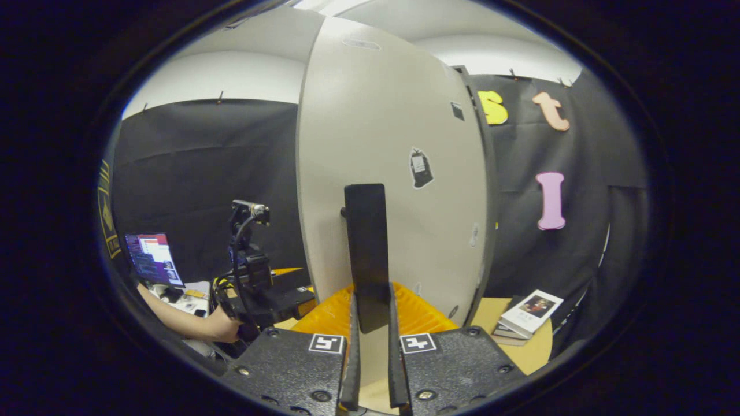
Looking through the camera, pixel (395, 314) is about 9 cm away.
The camera's distance to pixel (251, 138) comes out to 70 cm.
From the lens, pixel (520, 186) is about 63 cm away.
The z-distance from the camera to pixel (382, 160) is 15 cm.
The estimated depth of pixel (347, 279) from the camera is 14 cm.
The depth of pixel (512, 182) is 65 cm.
